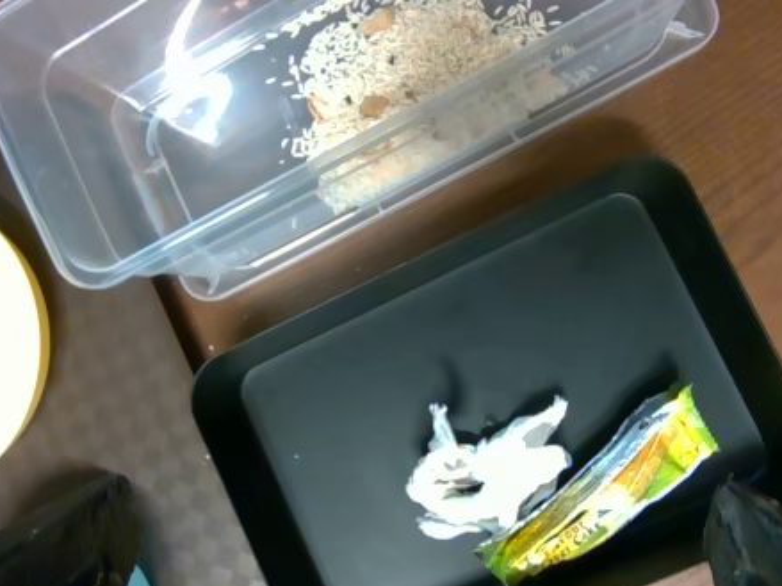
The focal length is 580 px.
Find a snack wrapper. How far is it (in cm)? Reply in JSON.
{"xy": [663, 444], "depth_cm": 28.7}
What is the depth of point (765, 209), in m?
0.301
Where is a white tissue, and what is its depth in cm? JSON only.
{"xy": [478, 483], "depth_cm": 30.3}
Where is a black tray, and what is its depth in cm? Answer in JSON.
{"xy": [581, 301], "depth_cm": 30.9}
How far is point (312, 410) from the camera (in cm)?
32.7
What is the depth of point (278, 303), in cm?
33.4
